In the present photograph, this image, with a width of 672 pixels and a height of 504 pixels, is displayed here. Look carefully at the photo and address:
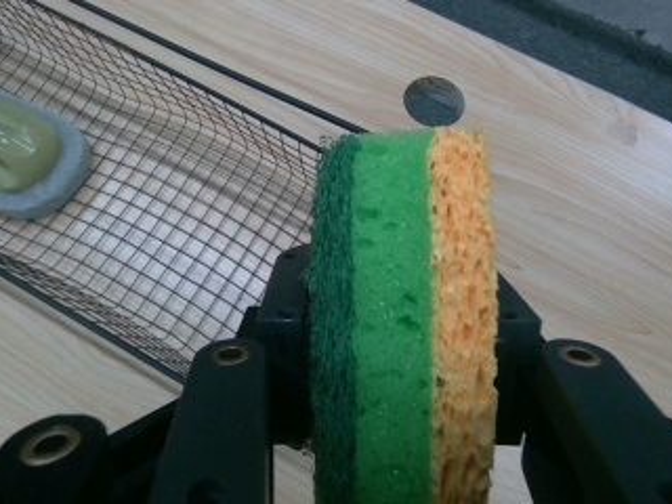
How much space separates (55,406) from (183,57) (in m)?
0.27

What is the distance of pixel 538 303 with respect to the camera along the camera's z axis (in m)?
0.31

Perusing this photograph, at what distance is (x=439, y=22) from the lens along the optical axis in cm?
39.5

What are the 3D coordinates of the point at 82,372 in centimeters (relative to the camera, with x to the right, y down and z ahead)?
(-15.8, 7.6, 28.6)

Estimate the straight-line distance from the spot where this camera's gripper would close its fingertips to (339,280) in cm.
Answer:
4.7

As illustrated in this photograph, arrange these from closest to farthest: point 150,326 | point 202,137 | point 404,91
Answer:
1. point 150,326
2. point 202,137
3. point 404,91

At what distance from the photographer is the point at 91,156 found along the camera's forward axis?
329 millimetres

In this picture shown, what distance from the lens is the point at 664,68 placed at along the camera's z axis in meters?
1.16

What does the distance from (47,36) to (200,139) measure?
6.21 inches

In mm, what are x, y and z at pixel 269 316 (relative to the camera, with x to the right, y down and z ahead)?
(-11, 11, 78)

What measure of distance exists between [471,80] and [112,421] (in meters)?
0.36

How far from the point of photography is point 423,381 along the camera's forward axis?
6.2 centimetres

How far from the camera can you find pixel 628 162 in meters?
0.35

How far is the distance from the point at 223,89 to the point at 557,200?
270 mm

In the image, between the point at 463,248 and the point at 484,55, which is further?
the point at 484,55

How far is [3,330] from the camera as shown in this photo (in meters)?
0.29

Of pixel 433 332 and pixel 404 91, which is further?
pixel 404 91

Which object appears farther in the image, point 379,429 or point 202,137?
point 202,137

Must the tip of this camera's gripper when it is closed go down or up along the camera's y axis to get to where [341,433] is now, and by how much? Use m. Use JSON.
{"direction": "down", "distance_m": 0.019}

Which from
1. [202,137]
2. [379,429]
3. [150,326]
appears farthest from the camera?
[202,137]

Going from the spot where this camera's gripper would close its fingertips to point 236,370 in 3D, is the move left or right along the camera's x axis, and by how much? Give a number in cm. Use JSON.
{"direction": "left", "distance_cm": 2.5}

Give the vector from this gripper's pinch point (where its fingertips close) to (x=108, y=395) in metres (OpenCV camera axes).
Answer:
(-0.150, 0.083, 0.170)

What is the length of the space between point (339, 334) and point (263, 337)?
0.02 meters

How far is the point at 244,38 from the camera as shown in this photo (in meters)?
0.38

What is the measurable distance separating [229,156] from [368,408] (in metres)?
0.30

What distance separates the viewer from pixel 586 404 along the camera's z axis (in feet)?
0.20

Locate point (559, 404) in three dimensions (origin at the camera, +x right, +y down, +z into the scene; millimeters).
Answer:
(31, 21, 63)
